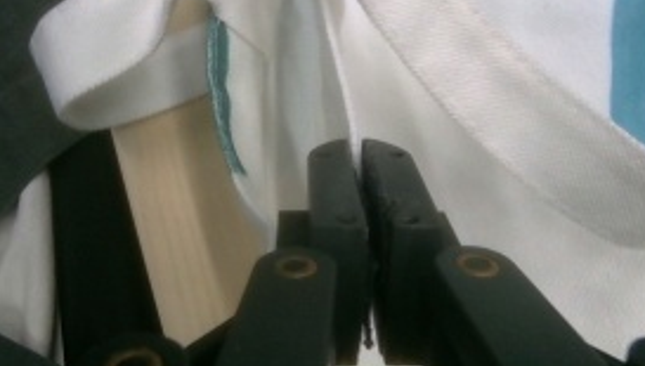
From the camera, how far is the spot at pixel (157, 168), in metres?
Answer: 0.159 m.
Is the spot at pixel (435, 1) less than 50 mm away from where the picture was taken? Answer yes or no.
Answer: No.
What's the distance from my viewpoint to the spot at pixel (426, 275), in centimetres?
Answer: 7.6 cm.
